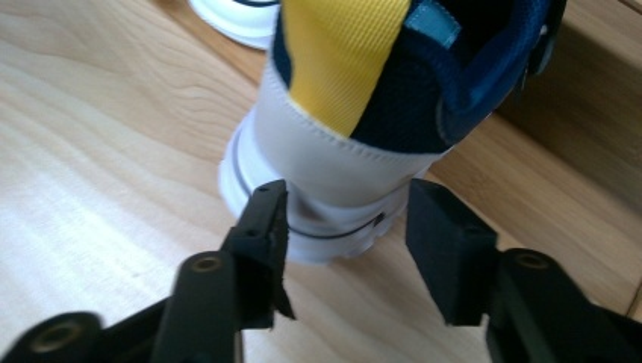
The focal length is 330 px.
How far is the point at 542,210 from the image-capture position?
175mm

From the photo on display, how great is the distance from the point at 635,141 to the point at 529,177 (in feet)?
0.239

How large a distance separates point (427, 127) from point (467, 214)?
27mm

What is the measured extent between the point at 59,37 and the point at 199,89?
8.7cm

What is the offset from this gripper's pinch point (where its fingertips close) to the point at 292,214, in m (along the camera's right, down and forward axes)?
(-0.019, 0.005, 0.006)

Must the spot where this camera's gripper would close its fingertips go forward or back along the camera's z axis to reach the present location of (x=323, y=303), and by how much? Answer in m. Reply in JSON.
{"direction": "forward", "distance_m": 0.046}

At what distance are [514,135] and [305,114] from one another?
14.7cm

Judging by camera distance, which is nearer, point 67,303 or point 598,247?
point 67,303

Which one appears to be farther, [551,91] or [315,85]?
[551,91]

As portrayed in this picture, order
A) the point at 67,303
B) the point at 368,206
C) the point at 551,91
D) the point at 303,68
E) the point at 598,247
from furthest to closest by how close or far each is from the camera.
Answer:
the point at 551,91 > the point at 598,247 > the point at 67,303 > the point at 368,206 > the point at 303,68

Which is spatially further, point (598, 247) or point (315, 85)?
point (598, 247)

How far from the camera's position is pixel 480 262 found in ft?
0.236

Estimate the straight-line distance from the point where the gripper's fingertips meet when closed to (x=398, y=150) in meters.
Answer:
0.026

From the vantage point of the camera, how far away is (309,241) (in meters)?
0.132

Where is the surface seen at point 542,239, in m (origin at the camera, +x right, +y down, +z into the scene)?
(0.116, 0.030, 0.170)

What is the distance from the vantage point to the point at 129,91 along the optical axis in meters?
0.182

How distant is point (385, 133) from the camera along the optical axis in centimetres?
9.3

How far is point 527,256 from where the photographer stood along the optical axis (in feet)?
0.227

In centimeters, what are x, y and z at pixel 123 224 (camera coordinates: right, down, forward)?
(-9.7, 2.1, 16.2)

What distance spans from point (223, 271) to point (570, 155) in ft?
0.668

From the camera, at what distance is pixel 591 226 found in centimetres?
17.4

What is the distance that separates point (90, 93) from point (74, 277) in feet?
0.322

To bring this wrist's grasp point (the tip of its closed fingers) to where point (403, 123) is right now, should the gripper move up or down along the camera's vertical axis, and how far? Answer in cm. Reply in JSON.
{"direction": "up", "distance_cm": 2.2}

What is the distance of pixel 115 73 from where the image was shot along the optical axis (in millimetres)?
184

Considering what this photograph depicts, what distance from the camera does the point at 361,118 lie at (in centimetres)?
9.0

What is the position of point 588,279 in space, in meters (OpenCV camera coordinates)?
(0.136, 0.050, 0.166)

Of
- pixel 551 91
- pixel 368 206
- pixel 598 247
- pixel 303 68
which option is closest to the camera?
pixel 303 68
